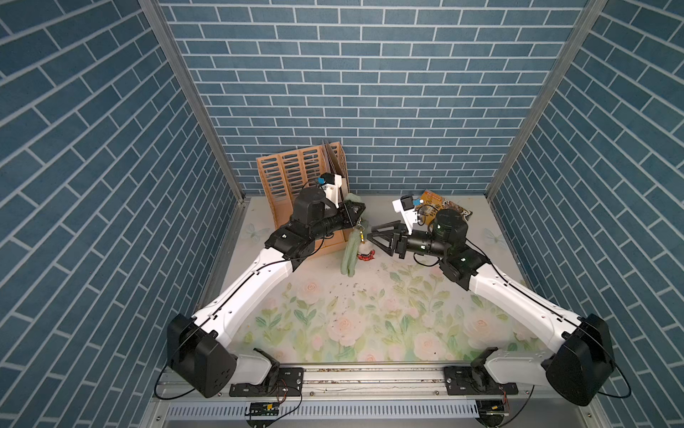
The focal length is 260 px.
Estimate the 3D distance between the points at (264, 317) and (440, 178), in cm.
91.6
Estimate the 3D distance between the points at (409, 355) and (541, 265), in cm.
57.8
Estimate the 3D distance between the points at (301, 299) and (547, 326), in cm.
70.4
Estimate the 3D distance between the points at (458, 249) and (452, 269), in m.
0.049
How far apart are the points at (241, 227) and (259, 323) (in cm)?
43.2
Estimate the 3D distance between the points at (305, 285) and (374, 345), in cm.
31.1
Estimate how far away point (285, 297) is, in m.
0.919
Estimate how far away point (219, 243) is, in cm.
110.8
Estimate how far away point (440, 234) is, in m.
0.581
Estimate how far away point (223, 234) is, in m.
1.137
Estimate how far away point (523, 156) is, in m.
1.040
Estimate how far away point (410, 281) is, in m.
0.958
